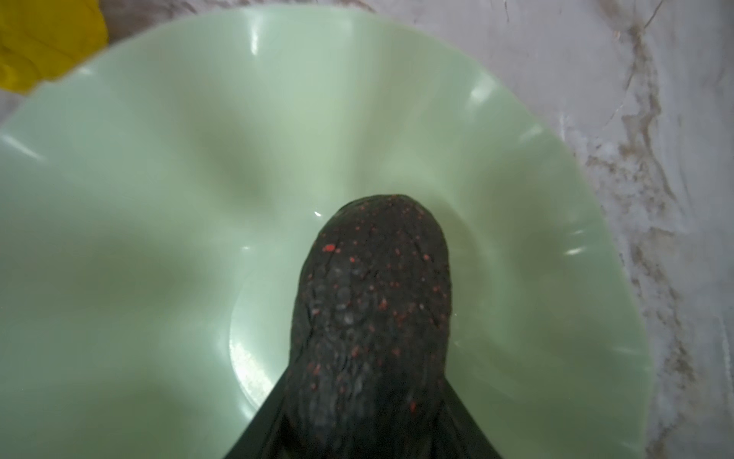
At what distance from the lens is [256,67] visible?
0.091 meters

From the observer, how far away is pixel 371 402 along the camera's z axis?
0.200 ft

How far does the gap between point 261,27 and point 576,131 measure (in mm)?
183

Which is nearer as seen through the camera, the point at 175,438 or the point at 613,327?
the point at 613,327

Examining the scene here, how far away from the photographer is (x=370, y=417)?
0.199 ft

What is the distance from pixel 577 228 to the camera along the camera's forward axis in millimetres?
88

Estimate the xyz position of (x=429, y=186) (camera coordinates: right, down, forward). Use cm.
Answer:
(3.0, -1.5, 11.1)

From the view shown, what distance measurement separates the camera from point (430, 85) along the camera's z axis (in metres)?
0.091

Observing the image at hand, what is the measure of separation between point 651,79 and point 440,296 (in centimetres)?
22.1

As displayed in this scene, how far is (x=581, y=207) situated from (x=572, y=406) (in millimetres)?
68

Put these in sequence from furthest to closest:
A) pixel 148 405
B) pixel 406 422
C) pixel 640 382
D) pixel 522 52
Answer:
pixel 522 52
pixel 148 405
pixel 640 382
pixel 406 422

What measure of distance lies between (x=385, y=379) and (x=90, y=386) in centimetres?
11.1

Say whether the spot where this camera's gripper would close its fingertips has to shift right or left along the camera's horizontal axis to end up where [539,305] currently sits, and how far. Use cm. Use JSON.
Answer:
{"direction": "right", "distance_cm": 7.1}

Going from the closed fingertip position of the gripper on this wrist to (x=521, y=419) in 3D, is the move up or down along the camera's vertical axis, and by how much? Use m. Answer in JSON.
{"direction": "down", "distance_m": 0.022}

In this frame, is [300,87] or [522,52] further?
[522,52]

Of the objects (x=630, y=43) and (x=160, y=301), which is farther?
(x=630, y=43)

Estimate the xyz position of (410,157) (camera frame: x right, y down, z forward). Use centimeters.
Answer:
(2.1, -2.6, 10.8)

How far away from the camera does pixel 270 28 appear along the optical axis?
0.086m

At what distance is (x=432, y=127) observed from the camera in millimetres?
98

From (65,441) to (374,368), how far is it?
0.111 m

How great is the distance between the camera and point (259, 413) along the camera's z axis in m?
0.068

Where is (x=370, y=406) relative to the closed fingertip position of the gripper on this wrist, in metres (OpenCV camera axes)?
(0.003, -0.010, -0.033)

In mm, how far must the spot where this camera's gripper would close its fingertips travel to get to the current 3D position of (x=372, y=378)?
37

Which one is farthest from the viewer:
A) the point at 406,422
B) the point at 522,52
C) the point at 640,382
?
the point at 522,52

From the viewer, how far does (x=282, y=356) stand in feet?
0.421

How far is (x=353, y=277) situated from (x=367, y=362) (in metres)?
0.019

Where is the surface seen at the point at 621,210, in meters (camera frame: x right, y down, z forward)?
(0.163, -0.008, 0.161)
